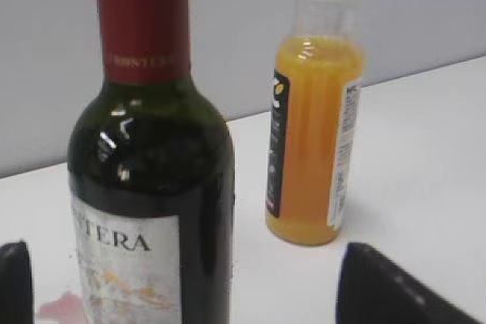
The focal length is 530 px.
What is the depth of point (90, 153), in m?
0.192
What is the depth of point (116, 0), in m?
0.172
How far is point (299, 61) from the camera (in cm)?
32.9
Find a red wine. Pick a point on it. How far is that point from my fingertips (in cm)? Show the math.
Where the fingertips would meet: at (183, 284), depth ≈ 12.0 cm
Red wine: at (149, 154), depth ≈ 18.3 cm
Ahead = object depth − fingertip depth = 18.3 − 12.0 = 6.3 cm
Right of the fingertips ≈ -1.1 cm
Down from the fingertips ≈ -2.7 cm
Total distance = √(ahead² + right² + down²) = √(6.3² + (-1.1)² + (-2.7)²) = 6.9 cm
